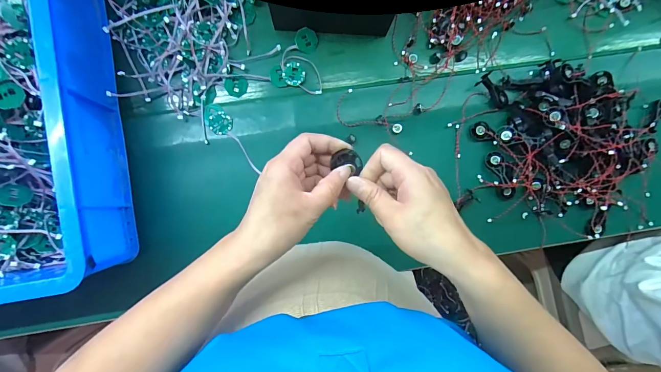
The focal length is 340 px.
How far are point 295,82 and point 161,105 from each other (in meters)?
0.217

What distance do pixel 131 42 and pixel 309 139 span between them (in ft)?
1.346

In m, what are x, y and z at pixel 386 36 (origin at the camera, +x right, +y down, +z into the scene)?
(0.091, -0.242, 0.545)

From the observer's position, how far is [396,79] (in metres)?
0.540

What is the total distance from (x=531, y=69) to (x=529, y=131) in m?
0.108

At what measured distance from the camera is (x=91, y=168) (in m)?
0.434

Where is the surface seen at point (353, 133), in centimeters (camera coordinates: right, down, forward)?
(3.7, -8.2, 52.7)

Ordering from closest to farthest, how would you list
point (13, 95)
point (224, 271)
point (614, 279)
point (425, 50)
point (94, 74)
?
point (224, 271) < point (13, 95) < point (94, 74) < point (425, 50) < point (614, 279)

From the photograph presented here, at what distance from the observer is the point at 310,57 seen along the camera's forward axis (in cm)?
53.1

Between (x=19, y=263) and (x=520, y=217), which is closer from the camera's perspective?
(x=19, y=263)

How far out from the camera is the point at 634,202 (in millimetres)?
550

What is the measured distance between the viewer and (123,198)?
1.614 ft

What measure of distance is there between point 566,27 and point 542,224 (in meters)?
0.331

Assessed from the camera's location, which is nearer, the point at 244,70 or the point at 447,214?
the point at 447,214

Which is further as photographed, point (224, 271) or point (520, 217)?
point (520, 217)

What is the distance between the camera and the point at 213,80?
520 mm

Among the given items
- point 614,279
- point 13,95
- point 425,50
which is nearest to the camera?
point 13,95

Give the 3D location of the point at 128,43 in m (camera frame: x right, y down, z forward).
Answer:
(-0.309, -0.218, 0.515)

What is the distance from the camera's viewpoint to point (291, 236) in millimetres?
262

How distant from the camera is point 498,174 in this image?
0.532m

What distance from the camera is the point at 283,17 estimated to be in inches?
20.13

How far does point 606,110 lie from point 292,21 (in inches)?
19.50
